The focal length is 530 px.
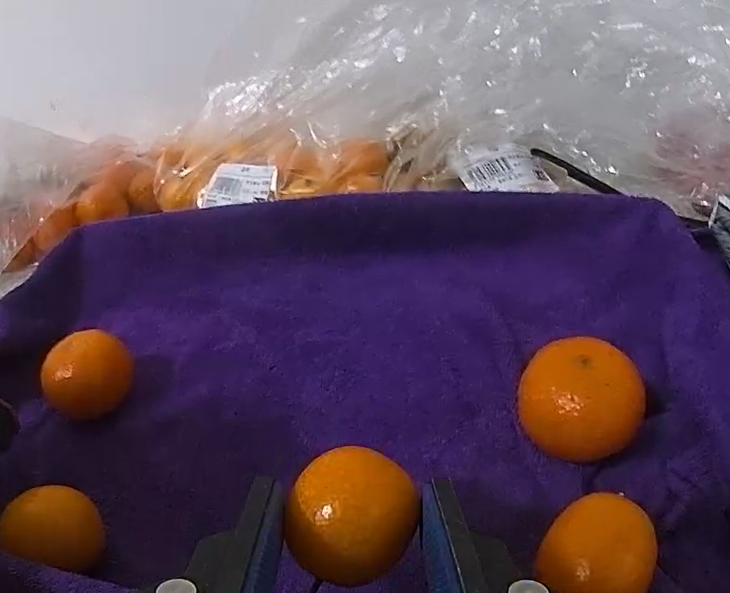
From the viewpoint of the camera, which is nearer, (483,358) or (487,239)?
(483,358)

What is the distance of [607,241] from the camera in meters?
0.229

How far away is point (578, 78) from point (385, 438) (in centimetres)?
26.4

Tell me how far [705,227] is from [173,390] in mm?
250

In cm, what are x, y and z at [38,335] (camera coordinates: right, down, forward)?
(-16.6, 1.6, 23.3)

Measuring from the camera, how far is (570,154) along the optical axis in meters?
0.275

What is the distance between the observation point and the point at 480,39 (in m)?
0.315

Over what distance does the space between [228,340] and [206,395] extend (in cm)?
3.4

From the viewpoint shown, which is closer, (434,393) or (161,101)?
(434,393)

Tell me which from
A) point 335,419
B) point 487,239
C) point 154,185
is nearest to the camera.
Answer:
point 335,419

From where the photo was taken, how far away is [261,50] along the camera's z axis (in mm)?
365

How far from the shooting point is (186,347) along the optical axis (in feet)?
0.754

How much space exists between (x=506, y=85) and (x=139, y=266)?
24.5cm

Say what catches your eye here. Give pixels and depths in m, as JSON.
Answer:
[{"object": "orange", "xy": [352, 515], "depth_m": 0.101}, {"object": "purple towel", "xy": [342, 299], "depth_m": 0.246}]

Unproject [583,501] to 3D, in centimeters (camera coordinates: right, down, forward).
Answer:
(5.6, 5.1, 11.9)

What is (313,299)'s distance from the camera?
0.249 meters

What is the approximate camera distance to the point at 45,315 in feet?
0.802

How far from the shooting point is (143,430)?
0.626 ft
